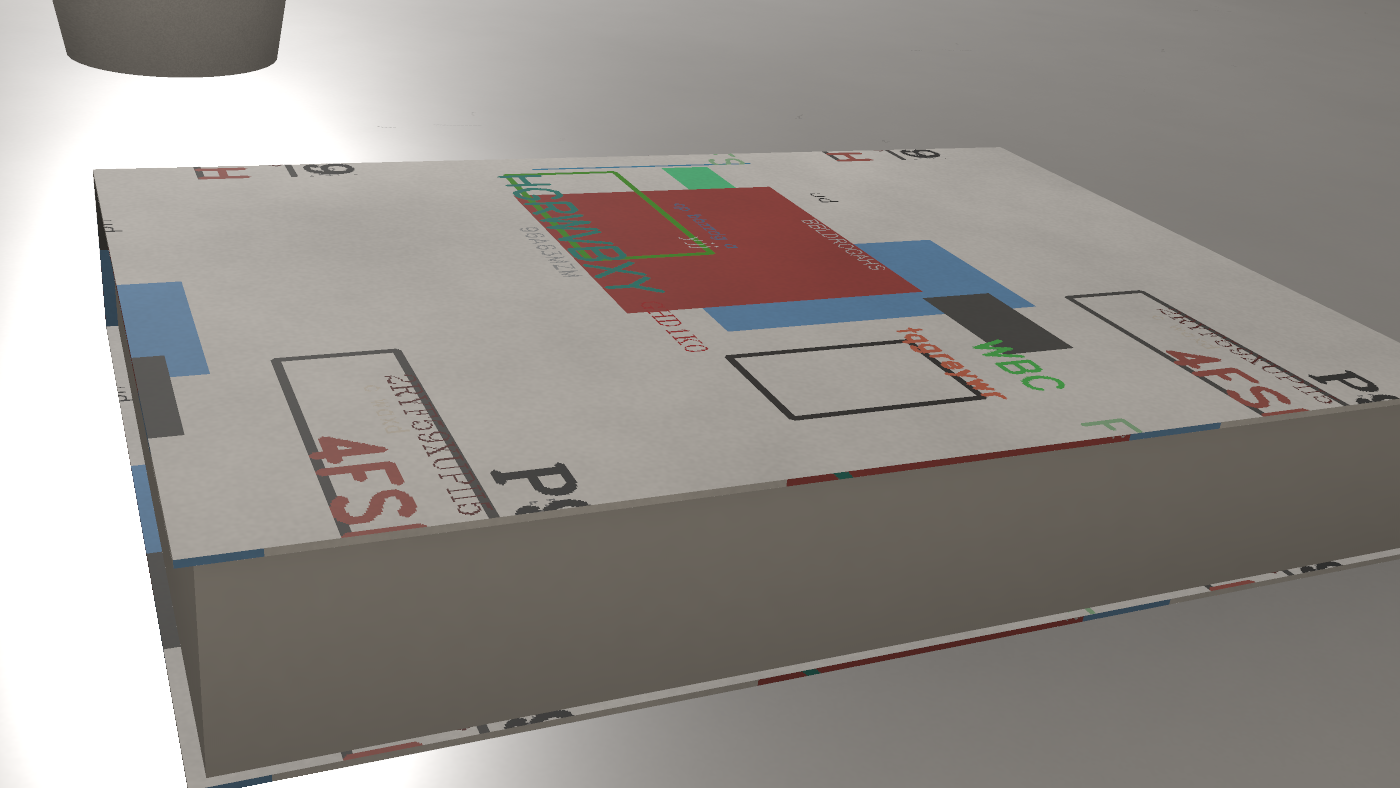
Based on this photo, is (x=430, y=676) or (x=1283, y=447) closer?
(x=430, y=676)

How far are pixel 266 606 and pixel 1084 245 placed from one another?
0.171 metres

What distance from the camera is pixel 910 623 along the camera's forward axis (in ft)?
0.623

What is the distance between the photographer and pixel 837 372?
0.651ft

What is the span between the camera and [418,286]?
0.694ft

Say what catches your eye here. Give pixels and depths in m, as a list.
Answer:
- book (688, 431): 0.177 m

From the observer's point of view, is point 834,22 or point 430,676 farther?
point 834,22

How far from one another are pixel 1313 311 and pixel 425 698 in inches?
6.53

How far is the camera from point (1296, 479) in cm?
21.1

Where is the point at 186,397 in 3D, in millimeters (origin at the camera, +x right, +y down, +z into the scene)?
(-62, 0, 172)

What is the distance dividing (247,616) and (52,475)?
8.0cm

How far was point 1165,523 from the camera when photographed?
0.203 metres

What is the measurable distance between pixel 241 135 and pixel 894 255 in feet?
0.681

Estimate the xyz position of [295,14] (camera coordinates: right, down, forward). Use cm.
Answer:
(-14.9, -14.0, 52.1)

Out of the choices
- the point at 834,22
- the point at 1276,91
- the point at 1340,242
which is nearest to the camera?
the point at 1340,242

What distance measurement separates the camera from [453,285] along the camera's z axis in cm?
21.3

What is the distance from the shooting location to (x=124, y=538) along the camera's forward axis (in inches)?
7.76

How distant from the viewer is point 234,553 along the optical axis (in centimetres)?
14.2
